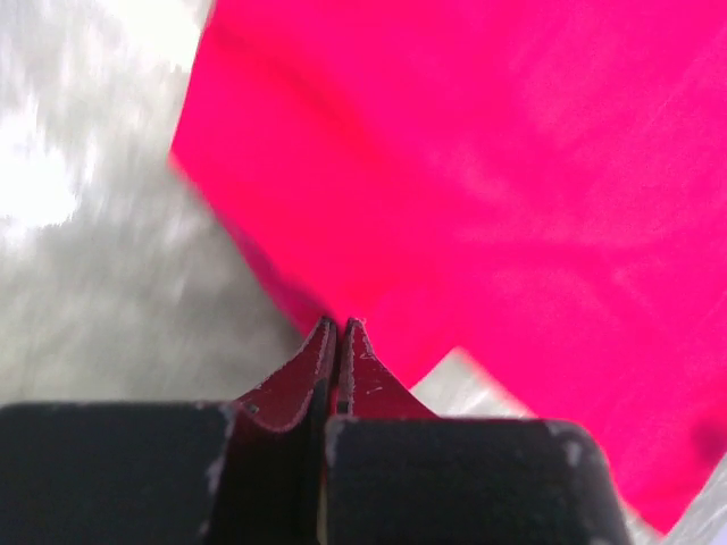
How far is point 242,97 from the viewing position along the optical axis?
18.2 cm

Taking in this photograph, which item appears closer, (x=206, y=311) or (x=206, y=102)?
(x=206, y=102)

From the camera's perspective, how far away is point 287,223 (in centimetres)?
20.6

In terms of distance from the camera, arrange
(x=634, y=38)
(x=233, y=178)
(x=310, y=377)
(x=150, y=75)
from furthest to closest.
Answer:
1. (x=634, y=38)
2. (x=233, y=178)
3. (x=150, y=75)
4. (x=310, y=377)

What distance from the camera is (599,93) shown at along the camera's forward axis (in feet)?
0.86

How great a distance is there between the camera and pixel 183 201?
0.18m

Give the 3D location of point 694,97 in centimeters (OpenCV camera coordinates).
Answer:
(22.7, -12.2, 30.0)

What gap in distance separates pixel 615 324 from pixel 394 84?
25.1 cm

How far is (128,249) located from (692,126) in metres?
0.36

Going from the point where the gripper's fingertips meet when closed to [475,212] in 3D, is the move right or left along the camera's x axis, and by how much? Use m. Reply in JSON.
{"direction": "right", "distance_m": 0.070}

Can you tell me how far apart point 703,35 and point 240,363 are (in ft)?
1.15

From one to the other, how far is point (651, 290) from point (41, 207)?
1.269 feet

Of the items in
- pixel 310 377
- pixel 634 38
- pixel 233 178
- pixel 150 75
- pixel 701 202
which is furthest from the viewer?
pixel 701 202

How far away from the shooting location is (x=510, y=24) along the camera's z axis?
0.22m

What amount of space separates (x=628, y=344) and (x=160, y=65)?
365 millimetres

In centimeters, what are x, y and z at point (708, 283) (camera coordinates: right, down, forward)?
(29.3, 0.7, 37.2)

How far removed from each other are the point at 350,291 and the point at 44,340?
13.3cm

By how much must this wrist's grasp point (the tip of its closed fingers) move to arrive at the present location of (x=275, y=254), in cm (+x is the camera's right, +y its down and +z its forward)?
(-3.4, -2.7, 5.6)

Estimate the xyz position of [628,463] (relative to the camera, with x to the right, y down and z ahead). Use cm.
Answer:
(24.5, 17.3, 40.4)

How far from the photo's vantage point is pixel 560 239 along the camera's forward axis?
0.28 metres

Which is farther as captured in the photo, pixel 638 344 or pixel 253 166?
pixel 638 344

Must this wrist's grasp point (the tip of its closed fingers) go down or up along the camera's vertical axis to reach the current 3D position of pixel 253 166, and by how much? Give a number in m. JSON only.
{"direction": "up", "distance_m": 0.065}

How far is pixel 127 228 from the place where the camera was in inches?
7.04

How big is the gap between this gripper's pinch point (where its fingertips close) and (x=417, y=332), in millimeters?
113

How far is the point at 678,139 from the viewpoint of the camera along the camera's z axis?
12.07 inches

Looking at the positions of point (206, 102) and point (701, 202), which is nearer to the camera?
point (206, 102)

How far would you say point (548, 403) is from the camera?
33.2 centimetres
